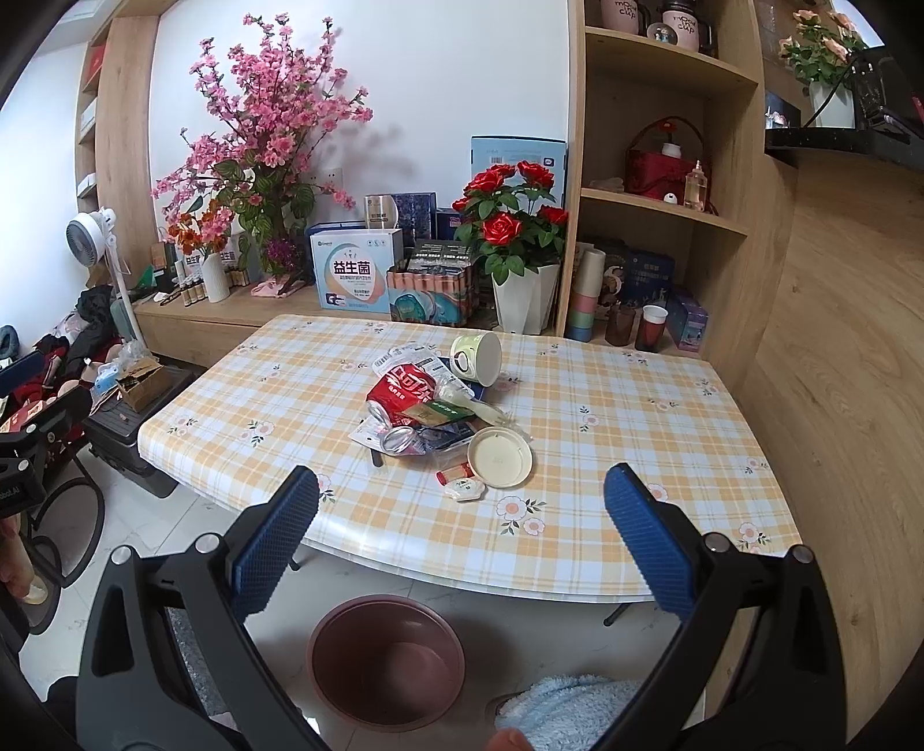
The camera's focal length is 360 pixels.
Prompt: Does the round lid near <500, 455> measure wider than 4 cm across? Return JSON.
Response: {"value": true}

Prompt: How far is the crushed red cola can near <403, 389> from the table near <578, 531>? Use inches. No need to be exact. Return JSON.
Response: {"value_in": 13}

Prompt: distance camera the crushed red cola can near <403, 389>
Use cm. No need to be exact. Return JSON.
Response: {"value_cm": 54}

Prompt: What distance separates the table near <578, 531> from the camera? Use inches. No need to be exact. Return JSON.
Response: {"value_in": 16}

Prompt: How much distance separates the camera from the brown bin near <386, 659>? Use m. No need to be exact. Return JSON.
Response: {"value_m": 0.58}

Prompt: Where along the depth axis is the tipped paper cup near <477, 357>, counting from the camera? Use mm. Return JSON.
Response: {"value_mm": 538}

